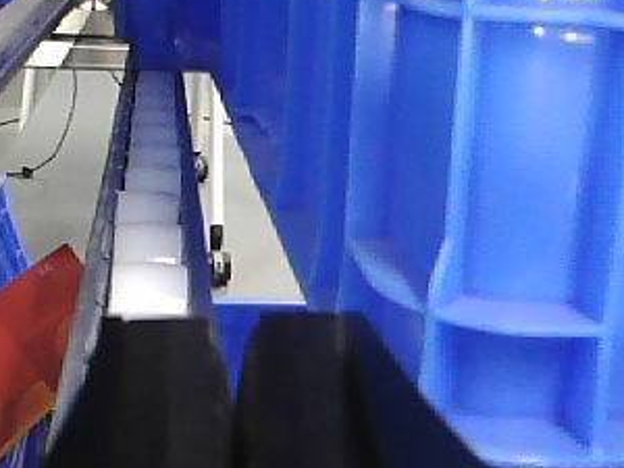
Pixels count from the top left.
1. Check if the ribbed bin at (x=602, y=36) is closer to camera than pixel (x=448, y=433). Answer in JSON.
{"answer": false}
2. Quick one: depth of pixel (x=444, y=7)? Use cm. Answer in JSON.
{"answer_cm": 18.2}
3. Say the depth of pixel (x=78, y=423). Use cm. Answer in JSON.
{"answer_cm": 9.0}
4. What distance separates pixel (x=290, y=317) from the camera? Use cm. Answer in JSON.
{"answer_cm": 10.7}
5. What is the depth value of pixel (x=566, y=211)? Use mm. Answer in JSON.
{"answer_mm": 194}
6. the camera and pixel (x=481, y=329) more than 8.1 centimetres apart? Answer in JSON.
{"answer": true}
